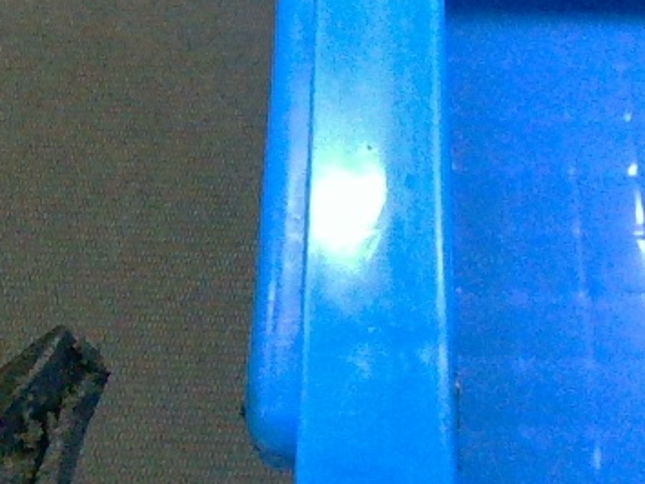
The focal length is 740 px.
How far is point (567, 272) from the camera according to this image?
0.246 m

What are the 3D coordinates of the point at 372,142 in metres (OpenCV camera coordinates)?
(0.006, -0.011, 0.082)

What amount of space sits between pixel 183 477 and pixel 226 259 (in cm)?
7.0

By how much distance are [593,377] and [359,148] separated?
0.596 ft

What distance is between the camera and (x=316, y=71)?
8.5 centimetres

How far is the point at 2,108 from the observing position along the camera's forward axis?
27.2 cm

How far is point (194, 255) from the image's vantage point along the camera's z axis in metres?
0.251

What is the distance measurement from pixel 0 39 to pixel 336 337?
257mm

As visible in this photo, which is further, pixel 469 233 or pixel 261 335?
pixel 469 233

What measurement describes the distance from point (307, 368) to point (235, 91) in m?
0.211

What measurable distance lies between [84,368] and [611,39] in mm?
246

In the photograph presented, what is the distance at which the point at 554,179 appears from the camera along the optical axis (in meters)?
0.257

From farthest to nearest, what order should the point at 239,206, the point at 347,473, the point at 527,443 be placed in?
the point at 239,206
the point at 527,443
the point at 347,473

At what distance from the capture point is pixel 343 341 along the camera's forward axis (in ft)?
0.250

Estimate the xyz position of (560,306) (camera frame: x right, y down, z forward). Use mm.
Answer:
(78, 21, 243)

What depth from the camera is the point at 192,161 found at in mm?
263

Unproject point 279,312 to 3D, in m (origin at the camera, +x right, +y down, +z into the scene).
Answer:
(-0.005, 0.008, 0.084)

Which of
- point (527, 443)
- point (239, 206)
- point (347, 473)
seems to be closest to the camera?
point (347, 473)

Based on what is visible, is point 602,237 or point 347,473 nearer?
point 347,473

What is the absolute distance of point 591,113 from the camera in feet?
0.872

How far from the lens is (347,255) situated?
79 mm

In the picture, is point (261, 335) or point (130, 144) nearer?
point (261, 335)
